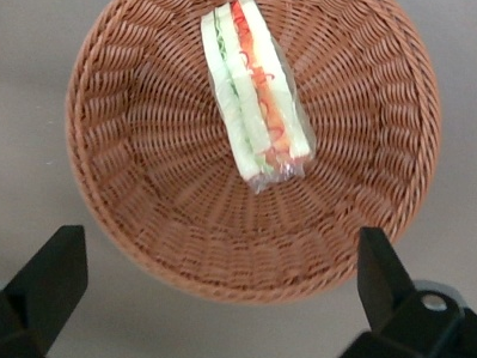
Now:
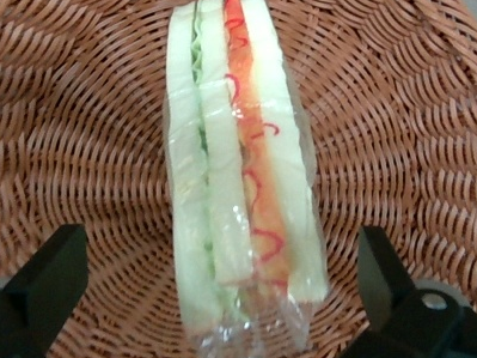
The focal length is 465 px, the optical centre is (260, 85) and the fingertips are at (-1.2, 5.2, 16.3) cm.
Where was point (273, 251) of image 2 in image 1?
[279, 135]
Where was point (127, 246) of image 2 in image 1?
[201, 170]
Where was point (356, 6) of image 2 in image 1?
out of view
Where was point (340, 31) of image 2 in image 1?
[307, 9]
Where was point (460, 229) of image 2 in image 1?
[404, 118]
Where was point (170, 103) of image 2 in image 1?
[212, 73]
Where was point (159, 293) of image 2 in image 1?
[227, 196]
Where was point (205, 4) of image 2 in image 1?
[219, 11]
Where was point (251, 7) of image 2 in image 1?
[247, 8]
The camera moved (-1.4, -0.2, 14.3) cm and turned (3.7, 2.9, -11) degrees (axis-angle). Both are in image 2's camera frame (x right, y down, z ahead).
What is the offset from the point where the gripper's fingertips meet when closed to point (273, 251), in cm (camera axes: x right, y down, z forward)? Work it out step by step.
Same point in image 1: (279, 135)
Lens distortion: small
With the camera's turn undone = (279, 135) rotated by (-3.7, -2.9, 11) degrees = (243, 166)
Disparity in y = 166 - 251 = -85 px
Pixels from centre = 166 - 85 = 81 px
Depth = (focal length · move down - pixels from centre · move ahead) / disparity = (465 · (-0.2) - 81 · 14.3) / (-85) = (-93 - 1158.3) / (-85) = -1251.3 / (-85) = 14.7 cm
Right of the camera = (x - centre x) · depth / focal length = (273 - 260) · 14.7 / 465 = 0.4 cm
Down from the camera = (y - centre y) · depth / focal length = (251 - 85) · 14.7 / 465 = 5.2 cm
From the fingertips = (right, down, depth) - fingertips = (0.4, 5.2, 14.7) - (-1.2, 5.2, 16.3) = (1.6, 0.0, -1.6) cm
If I closed now, would that point be between the fingertips? yes
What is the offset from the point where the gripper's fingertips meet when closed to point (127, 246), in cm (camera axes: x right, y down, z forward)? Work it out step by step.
Same point in image 1: (201, 170)
Lens distortion: small
With the camera's turn undone = (201, 170) rotated by (-3.7, -2.9, 11) degrees = (158, 187)
Disparity in y = 187 - 246 = -59 px
Pixels from centre = 187 - 85 = 102 px
Depth = (focal length · move down - pixels from centre · move ahead) / disparity = (465 · (-0.2) - 102 · 14.3) / (-59) = (-93 - 1458.6) / (-59) = -1551.6 / (-59) = 26.3 cm
Right of the camera = (x - centre x) · depth / focal length = (127 - 260) · 26.3 / 465 = -7.5 cm
Down from the camera = (y - centre y) · depth / focal length = (246 - 85) · 26.3 / 465 = 9.1 cm
From the fingertips = (right, down, depth) - fingertips = (-7.5, 9.1, 26.3) - (-1.2, 5.2, 16.3) = (-6.3, 3.9, 10.0) cm
If I closed now, would that point be between the fingertips? no
